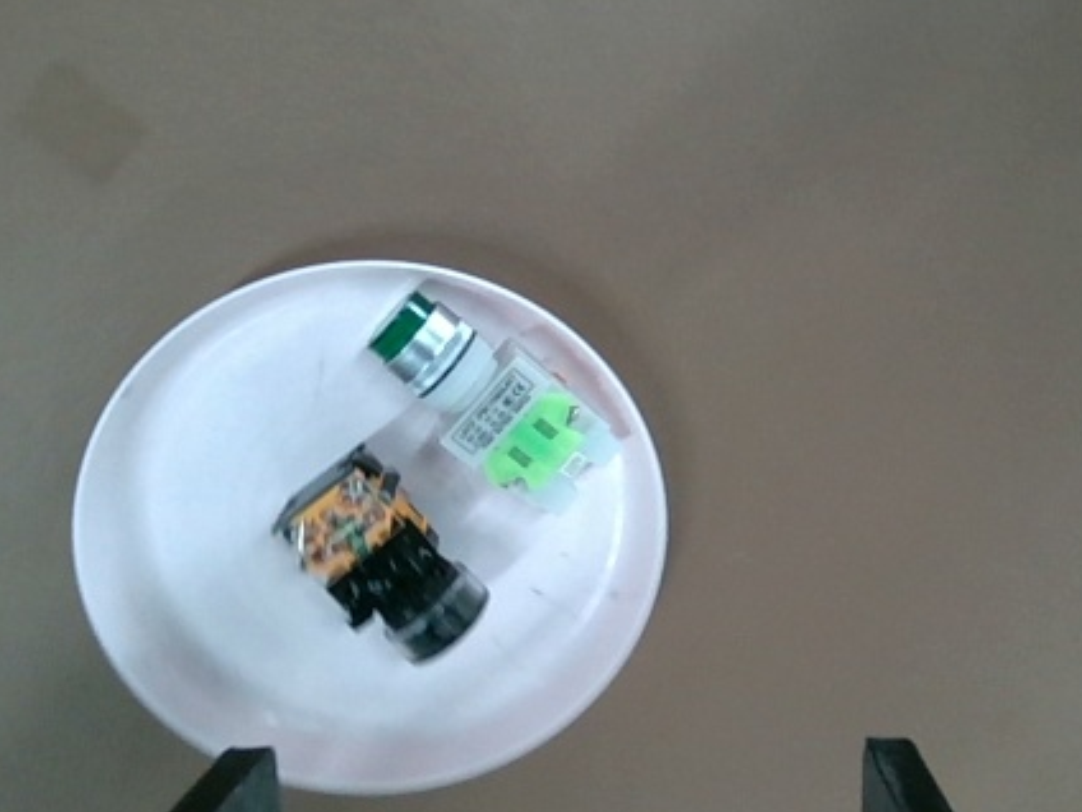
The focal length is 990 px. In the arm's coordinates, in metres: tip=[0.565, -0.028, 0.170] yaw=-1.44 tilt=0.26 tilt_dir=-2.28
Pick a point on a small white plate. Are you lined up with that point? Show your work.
Small white plate: at (264, 386)
Going straight down, the gripper lands at: (517, 457)
Gap right in the picture ≈ -0.077 m
Gap up in the picture ≈ 0.022 m
Picture right, in the arm's axes = (cos(yaw), sin(yaw)) = (cos(-1.44), sin(-1.44)) = (0.130, -0.991)
Picture up, in the arm's axes = (-sin(yaw), cos(yaw)) = (0.991, 0.130)
Move = gap right × picture right + gap up × picture up = -0.077 × (0.130, -0.991) + 0.022 × (0.991, 0.130) = (0.012, 0.079) m
Goal = tip + move = (0.565, -0.028) + (0.012, 0.079) = (0.577, 0.051) m
Length of the move = √(0.012² + 0.079²) = 0.080 m
Lined up (within 0.02 m)? 0.080 ≥ 0.02, so no
